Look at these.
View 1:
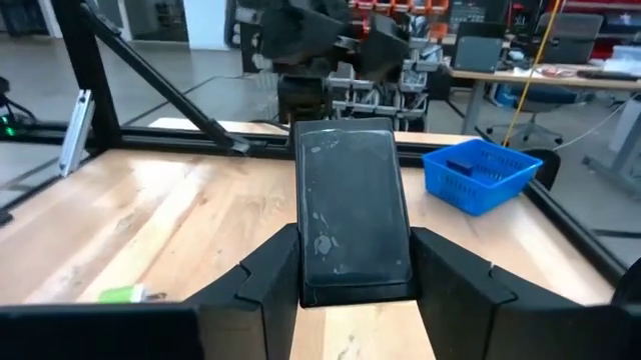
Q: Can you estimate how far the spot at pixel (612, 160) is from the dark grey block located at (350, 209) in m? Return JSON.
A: {"value_m": 3.581}
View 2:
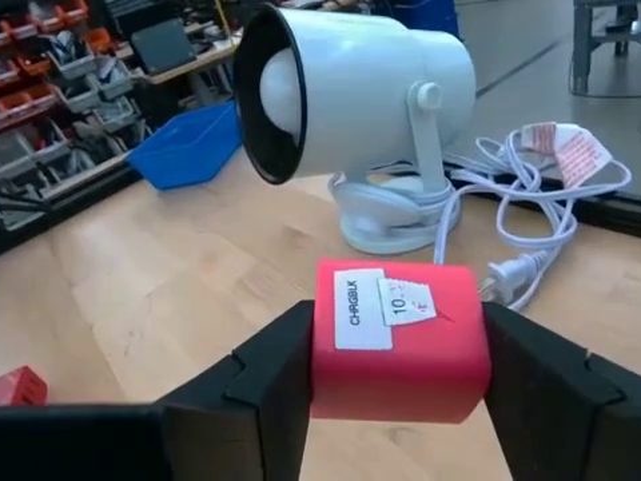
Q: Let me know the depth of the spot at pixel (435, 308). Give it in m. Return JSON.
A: {"value_m": 0.095}
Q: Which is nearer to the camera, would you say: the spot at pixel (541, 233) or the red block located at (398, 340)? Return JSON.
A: {"value": "red block located at (398, 340)"}
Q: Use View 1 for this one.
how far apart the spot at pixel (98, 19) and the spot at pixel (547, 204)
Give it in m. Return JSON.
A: {"value_m": 0.719}
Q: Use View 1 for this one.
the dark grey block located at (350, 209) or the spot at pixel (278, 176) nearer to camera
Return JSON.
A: {"value": "dark grey block located at (350, 209)"}
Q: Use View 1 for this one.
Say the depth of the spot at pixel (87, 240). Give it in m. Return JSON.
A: {"value_m": 0.373}
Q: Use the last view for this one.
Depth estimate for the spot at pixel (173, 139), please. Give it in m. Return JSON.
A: {"value_m": 0.652}
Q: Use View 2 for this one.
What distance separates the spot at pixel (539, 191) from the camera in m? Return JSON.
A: {"value_m": 0.299}
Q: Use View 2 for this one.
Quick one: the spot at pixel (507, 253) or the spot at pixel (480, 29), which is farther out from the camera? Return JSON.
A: {"value": "spot at pixel (480, 29)"}
